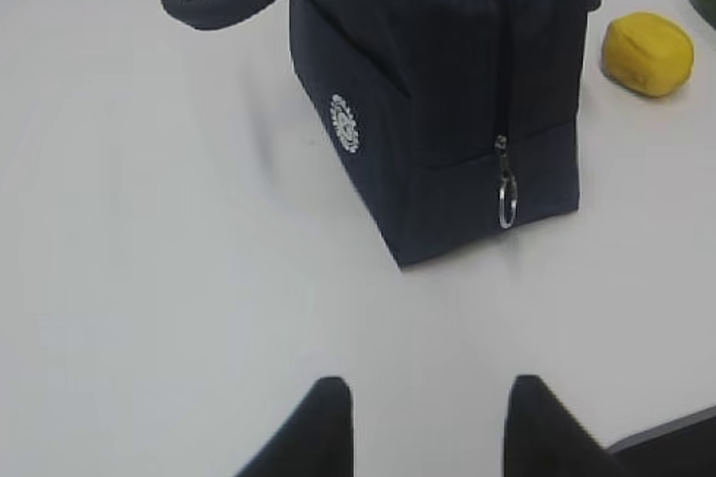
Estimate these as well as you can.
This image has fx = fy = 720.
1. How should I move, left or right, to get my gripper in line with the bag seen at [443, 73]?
The side of the gripper that the bag seen at [443, 73] is on is the right.
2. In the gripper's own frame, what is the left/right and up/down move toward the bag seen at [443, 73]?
The sideways and vertical offset from the gripper's axis to the bag seen at [443, 73] is 10 millimeters to the right and 24 millimeters up.
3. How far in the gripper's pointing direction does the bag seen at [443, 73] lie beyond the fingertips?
The gripper's remaining advance to be level with the bag seen at [443, 73] is 259 millimeters.
